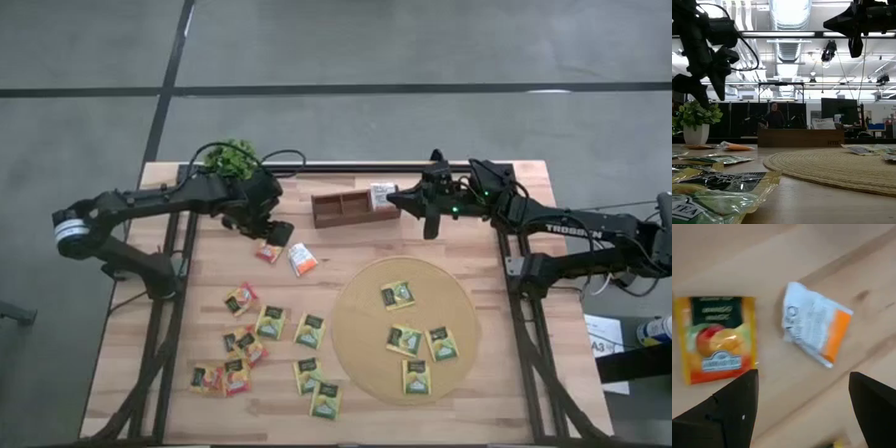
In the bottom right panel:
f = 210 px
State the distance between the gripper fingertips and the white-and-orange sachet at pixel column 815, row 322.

My estimate: 16 centimeters.

